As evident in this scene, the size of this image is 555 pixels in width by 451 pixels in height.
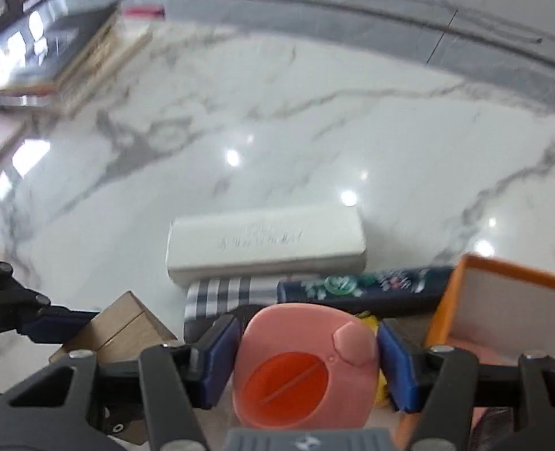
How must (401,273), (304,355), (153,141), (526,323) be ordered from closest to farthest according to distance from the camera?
(304,355), (526,323), (401,273), (153,141)

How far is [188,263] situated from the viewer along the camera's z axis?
323mm

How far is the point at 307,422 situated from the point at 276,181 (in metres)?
0.301

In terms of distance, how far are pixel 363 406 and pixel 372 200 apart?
0.269 meters

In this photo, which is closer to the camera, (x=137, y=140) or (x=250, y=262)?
(x=250, y=262)

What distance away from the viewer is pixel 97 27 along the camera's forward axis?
570 millimetres

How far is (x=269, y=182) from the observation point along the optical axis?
402 millimetres

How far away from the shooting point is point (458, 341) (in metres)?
0.248

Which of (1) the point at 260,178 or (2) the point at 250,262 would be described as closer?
(2) the point at 250,262

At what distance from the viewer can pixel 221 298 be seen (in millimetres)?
310

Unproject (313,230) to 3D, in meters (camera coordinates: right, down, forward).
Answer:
(0.027, 0.004, 0.326)

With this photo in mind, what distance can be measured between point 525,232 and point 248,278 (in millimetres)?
242

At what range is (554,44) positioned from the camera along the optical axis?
1214 millimetres

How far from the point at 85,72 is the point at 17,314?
19.30 inches

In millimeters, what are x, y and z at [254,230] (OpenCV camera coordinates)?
(-18, 4, 335)

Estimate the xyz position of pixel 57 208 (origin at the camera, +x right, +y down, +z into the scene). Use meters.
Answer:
(-0.238, -0.019, 0.421)

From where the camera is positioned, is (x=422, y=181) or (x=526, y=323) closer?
(x=526, y=323)

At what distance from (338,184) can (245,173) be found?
9.1cm

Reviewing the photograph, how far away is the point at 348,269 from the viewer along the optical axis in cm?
31.9

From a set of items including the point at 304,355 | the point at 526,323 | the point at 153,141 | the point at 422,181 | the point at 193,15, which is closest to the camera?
the point at 304,355

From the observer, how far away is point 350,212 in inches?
13.06

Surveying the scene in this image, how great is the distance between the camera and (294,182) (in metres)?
0.398

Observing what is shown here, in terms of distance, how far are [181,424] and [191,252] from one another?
0.270 meters
